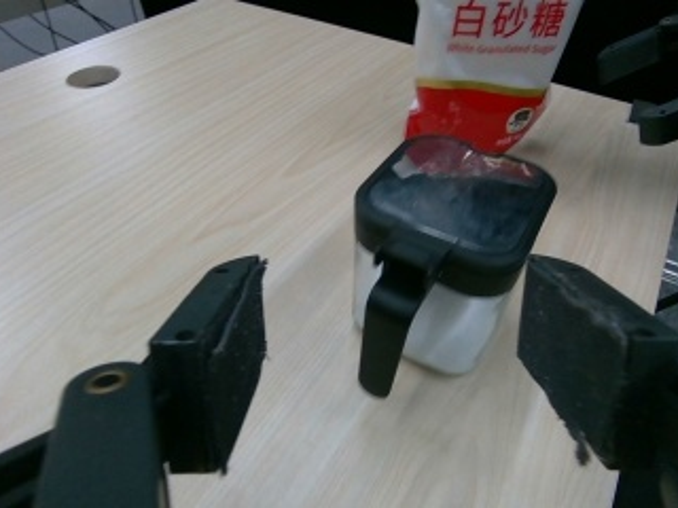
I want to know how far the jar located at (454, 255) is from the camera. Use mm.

174 mm

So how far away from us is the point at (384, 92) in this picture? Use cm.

44.2 cm

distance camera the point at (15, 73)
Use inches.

17.8 in

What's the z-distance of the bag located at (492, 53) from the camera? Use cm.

29.5 cm

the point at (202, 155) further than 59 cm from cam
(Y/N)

N

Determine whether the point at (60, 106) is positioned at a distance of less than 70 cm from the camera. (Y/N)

Y

